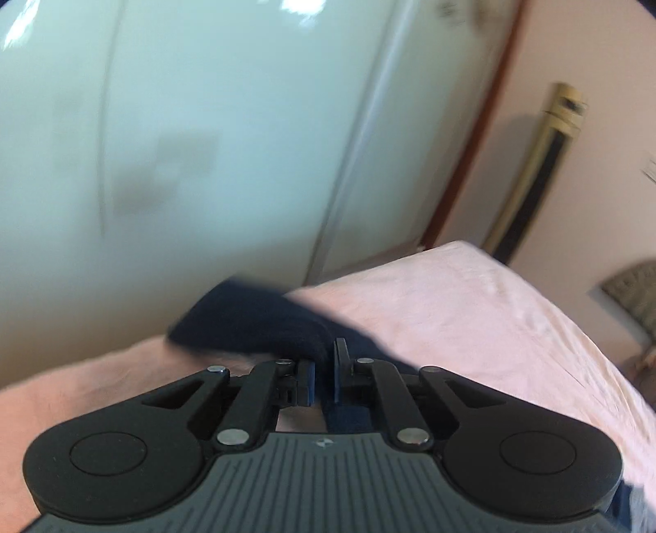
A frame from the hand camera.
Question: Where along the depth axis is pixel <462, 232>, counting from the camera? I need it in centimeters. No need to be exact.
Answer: 116cm

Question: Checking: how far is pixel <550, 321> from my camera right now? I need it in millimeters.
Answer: 332mm

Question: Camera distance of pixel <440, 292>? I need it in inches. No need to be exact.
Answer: 12in

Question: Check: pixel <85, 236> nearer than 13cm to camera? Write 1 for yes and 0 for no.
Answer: 0

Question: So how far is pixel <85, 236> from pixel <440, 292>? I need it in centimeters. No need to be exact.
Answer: 43cm

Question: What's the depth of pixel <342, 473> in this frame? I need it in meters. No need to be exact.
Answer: 0.05m

